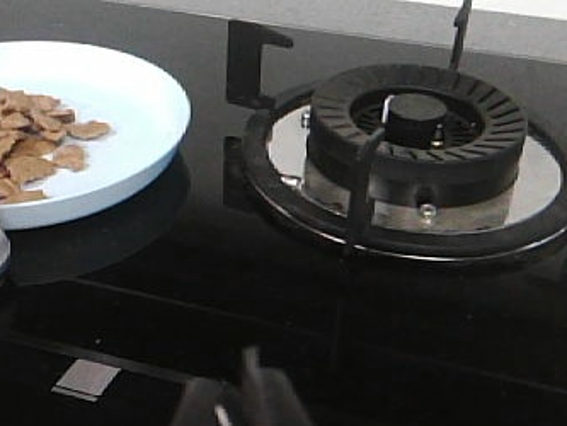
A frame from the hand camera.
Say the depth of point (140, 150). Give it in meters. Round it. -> 0.44 meters
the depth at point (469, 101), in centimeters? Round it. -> 46 centimeters
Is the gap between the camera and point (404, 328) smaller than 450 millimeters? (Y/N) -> Y
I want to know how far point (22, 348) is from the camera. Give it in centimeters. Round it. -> 32 centimeters
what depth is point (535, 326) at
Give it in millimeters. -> 355 millimeters
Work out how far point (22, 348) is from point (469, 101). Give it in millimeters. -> 270 millimeters
